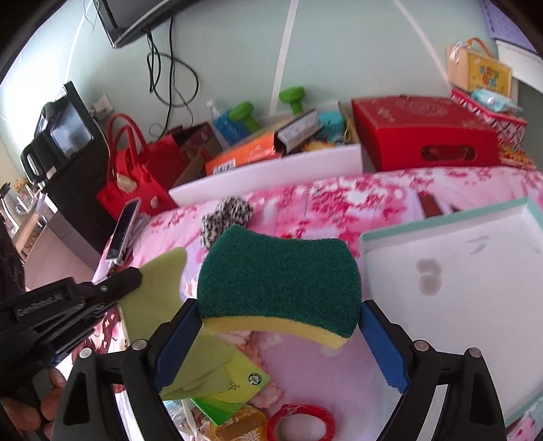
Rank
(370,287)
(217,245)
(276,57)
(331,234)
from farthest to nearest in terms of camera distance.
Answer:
(276,57) → (331,234) → (370,287) → (217,245)

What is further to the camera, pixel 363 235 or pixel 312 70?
pixel 312 70

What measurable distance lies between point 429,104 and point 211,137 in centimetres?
66.2

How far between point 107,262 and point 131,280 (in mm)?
383

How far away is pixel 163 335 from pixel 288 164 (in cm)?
33.5

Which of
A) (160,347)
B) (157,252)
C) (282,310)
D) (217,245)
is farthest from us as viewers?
(157,252)

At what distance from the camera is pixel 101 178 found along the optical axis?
55.4cm

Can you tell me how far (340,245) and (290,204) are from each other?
0.20 meters

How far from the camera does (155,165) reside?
438 millimetres

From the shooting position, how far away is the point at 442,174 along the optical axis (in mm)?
260

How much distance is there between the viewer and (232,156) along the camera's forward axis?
43.1 cm

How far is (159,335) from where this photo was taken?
74 mm

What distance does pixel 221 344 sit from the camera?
6.09 inches

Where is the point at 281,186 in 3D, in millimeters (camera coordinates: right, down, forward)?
(17, -63, 387)

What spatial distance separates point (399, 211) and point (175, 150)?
519mm

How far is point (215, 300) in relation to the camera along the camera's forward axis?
0.11 meters

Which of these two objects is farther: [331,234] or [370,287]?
[331,234]

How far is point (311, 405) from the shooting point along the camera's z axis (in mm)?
124

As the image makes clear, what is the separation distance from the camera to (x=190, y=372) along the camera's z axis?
120mm

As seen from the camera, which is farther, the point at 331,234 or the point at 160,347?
the point at 331,234

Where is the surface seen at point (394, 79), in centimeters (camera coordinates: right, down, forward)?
(34.8, -42.3, 44.4)

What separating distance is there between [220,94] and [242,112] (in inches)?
5.16

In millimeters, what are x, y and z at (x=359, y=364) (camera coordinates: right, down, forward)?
(78, 126, 146)
